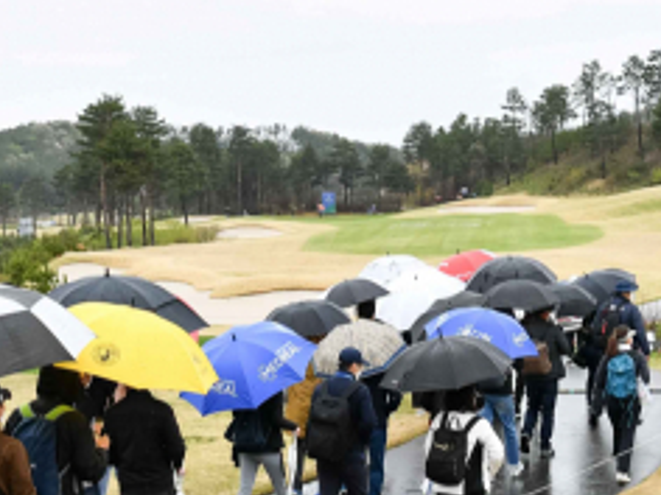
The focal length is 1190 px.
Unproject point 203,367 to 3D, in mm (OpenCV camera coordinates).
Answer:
(-967, 914, 8960)

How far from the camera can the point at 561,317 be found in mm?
20204

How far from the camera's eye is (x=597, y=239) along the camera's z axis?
6894 centimetres

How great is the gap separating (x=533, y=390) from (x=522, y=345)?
373 cm

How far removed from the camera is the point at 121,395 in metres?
9.64

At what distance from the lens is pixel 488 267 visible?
20327 mm

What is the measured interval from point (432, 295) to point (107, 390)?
8.84 m

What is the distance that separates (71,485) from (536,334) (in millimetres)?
8696

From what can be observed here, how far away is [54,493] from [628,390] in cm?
902

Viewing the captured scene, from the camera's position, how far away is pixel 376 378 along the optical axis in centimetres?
1290

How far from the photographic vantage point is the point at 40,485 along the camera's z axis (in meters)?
8.01

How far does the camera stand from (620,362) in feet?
49.1

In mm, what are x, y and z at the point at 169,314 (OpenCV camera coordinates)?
(-1657, 693, 12178)

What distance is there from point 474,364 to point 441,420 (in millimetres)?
538

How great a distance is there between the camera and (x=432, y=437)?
10.0 metres

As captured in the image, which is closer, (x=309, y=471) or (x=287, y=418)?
(x=287, y=418)

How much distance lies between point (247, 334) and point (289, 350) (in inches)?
17.2

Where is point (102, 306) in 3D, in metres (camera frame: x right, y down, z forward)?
(-1.75, 0.45, 9.04)

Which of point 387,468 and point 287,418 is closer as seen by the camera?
point 287,418

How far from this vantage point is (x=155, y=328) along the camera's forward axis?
8871 mm
